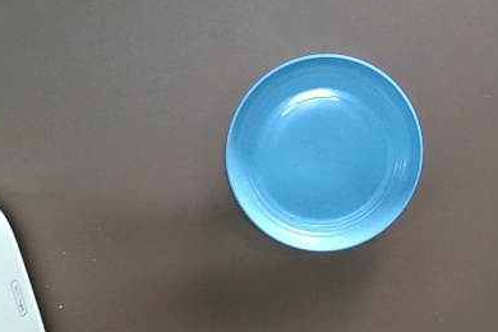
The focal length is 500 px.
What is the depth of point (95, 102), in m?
0.501
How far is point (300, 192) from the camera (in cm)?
52.3
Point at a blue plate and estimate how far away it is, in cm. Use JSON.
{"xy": [324, 142], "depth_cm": 51.4}
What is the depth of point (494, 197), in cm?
54.0
